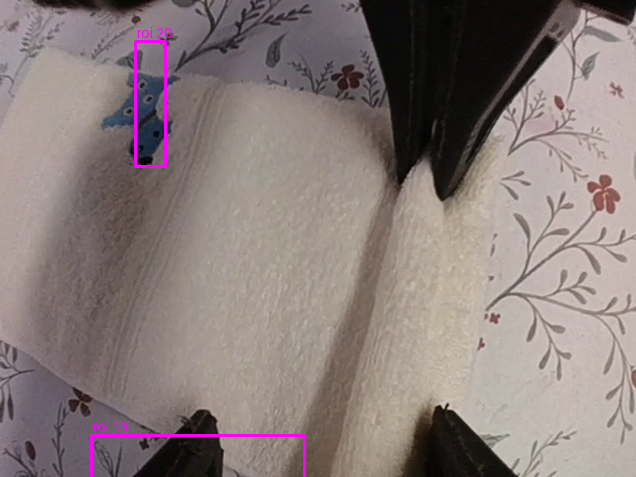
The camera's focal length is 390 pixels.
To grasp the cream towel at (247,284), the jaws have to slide left.
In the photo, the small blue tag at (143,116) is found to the left of the gripper.
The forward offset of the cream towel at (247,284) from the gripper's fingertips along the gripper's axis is 4.2cm.
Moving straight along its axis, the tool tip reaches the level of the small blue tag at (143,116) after 9.1cm.
